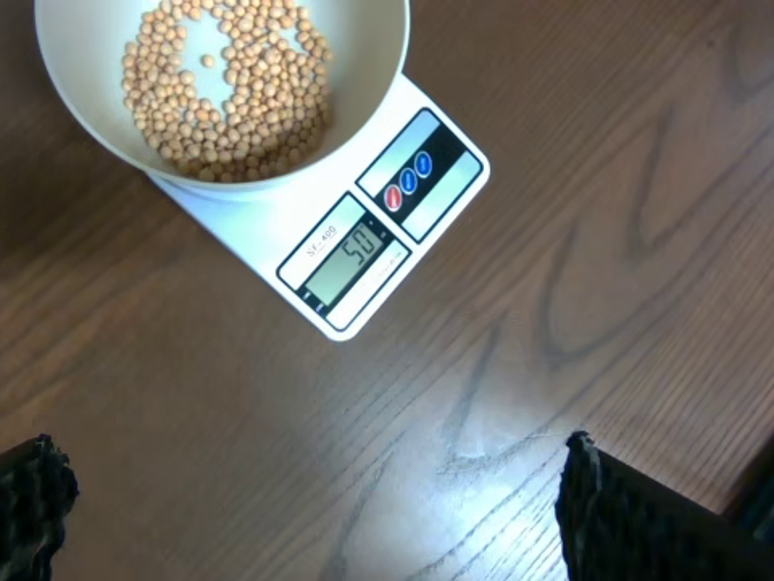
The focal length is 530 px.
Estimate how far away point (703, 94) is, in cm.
36.7
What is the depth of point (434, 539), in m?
0.326
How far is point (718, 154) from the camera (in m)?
0.364
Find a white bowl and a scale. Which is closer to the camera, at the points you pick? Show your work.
White bowl: pixel (84, 26), depth: about 25.1 cm
Scale: pixel (336, 236), depth: about 31.4 cm
Depths: 25.1 < 31.4
Closer: white bowl
